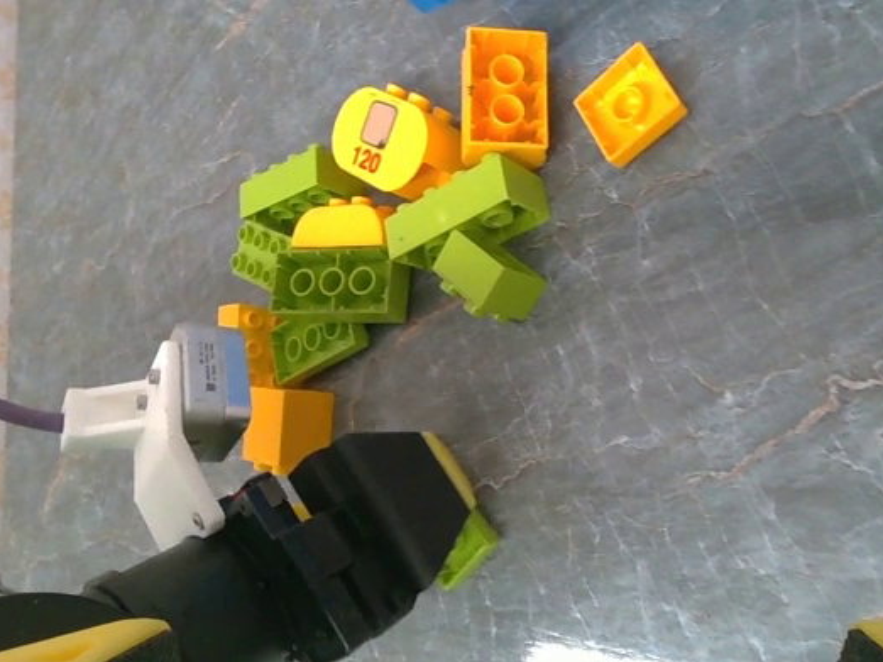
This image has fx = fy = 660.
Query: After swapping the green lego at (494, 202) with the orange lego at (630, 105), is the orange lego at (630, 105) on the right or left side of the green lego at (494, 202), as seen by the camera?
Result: left
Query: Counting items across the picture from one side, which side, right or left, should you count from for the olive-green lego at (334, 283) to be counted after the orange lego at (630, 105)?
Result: right
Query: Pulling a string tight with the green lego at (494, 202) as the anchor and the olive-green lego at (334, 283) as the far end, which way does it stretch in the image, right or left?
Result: left
